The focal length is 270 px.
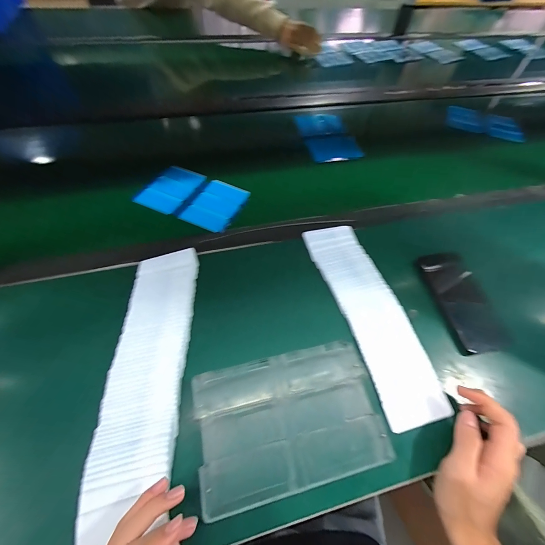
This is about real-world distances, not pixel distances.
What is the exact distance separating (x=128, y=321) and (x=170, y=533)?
8.94 inches

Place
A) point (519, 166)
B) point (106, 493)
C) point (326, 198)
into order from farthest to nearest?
point (519, 166), point (326, 198), point (106, 493)

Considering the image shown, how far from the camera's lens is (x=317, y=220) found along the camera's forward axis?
47.8 cm

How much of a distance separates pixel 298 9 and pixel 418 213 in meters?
1.33

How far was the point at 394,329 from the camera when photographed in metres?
0.37

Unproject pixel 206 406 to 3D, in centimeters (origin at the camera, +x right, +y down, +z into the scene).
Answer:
(-7.4, 15.2, 31.0)

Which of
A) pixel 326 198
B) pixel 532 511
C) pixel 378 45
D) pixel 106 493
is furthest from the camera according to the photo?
pixel 378 45

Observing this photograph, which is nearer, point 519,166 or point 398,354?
point 398,354

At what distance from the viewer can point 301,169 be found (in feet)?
1.95

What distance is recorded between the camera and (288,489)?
27.5 cm

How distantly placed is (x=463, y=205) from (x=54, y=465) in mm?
937

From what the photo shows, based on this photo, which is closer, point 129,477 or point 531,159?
point 129,477

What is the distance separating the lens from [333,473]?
28.5 cm

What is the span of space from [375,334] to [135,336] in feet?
1.04

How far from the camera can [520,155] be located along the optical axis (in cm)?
68.1

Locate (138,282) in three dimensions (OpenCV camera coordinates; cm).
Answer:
(-19.1, 1.4, 38.6)

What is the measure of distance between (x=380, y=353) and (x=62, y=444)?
62.4 cm

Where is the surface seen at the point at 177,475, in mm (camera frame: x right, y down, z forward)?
(-97, 207, 281)

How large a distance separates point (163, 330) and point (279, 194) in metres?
0.39

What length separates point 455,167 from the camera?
797mm

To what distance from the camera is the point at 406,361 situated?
352 mm

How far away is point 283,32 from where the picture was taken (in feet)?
2.77

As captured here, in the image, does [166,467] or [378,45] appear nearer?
[166,467]
